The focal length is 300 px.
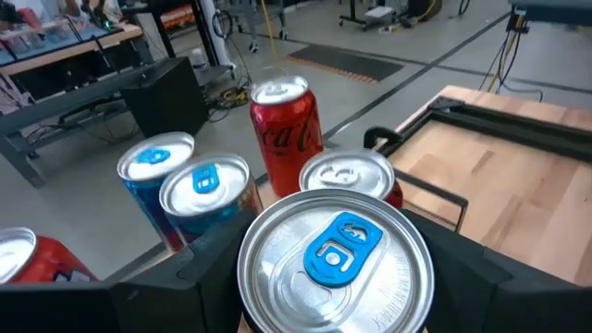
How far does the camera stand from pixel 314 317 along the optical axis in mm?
70

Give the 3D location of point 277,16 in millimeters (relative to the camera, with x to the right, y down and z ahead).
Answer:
(-322, -2381, 4639)

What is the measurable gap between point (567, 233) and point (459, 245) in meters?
0.473

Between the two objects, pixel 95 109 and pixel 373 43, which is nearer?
pixel 95 109

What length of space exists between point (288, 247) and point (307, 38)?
14.330ft

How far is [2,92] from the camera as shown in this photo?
216.4 centimetres

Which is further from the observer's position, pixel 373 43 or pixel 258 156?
pixel 373 43

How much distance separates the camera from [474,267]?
64 mm

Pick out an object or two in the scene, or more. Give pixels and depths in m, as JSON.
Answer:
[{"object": "blue-tabbed can", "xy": [338, 266], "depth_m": 0.077}]

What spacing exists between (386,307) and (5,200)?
3.010 meters

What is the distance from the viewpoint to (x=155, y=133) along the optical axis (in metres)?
2.182

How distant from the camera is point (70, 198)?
6.780 feet

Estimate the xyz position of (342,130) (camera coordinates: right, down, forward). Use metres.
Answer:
(0.326, -0.283, 2.220)

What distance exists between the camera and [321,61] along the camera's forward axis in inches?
131.71

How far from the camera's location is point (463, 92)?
2.396 ft

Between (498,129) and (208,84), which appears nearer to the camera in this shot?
(498,129)

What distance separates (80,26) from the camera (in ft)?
7.362

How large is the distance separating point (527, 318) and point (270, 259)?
56mm
